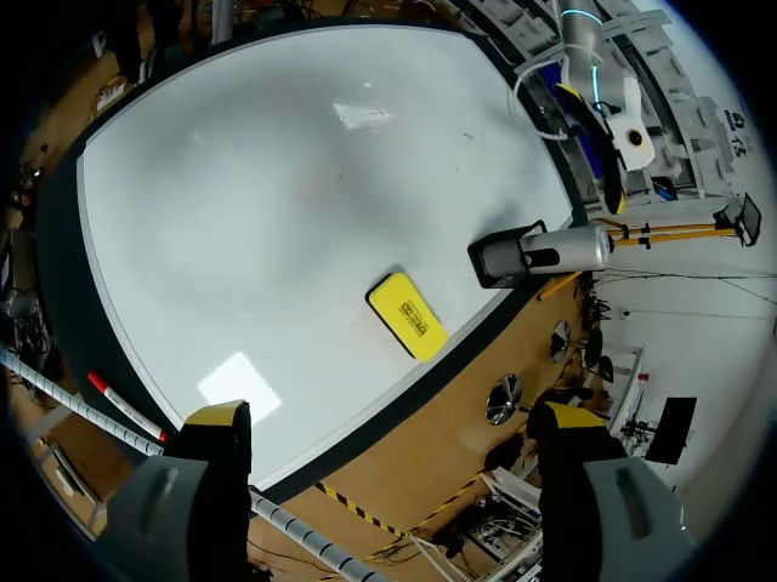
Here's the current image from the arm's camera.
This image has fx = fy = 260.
Input: Where would you grab the probe, its left or right side, to pull it out toward the nearest side edge of the image?
[A] left
[B] right
Output: [B]
Input: From the viewpoint of someone looking back toward the camera, is the eraser left of the probe?
[A] yes
[B] no
Output: [B]
